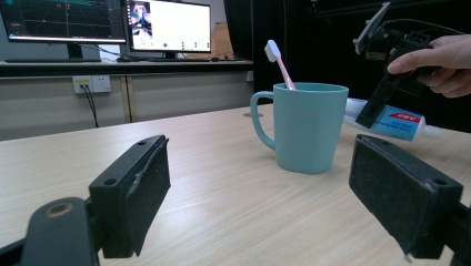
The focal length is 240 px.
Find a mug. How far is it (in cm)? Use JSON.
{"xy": [304, 126], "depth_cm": 26.8}
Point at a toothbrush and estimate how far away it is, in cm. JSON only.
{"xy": [277, 58], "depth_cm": 33.1}
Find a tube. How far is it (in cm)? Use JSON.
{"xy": [396, 123], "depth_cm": 32.9}
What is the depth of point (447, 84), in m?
0.308
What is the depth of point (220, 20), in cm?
290.3
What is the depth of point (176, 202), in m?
0.234
